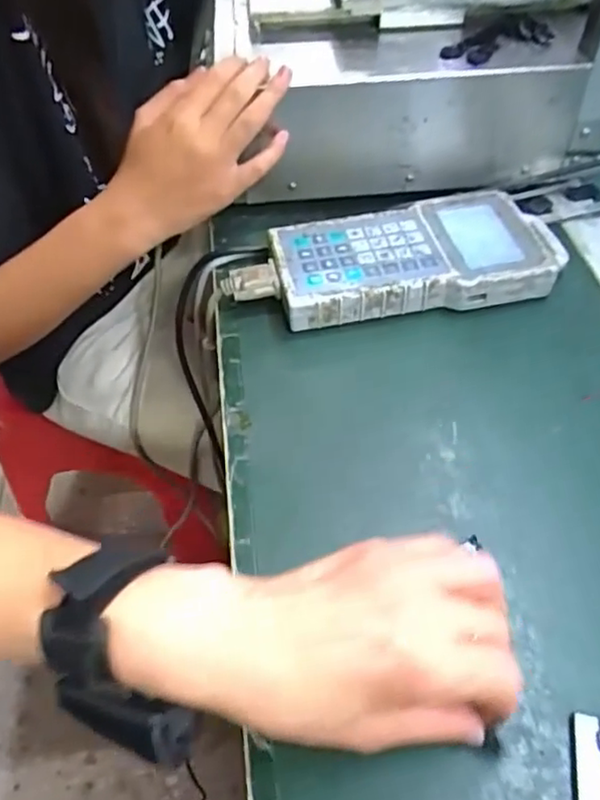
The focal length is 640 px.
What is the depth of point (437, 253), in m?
0.48
